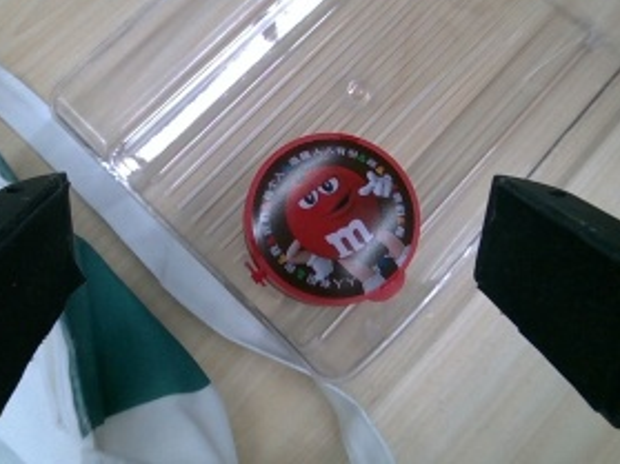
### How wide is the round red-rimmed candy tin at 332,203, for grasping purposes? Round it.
6 cm

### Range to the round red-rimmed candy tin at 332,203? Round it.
18 cm

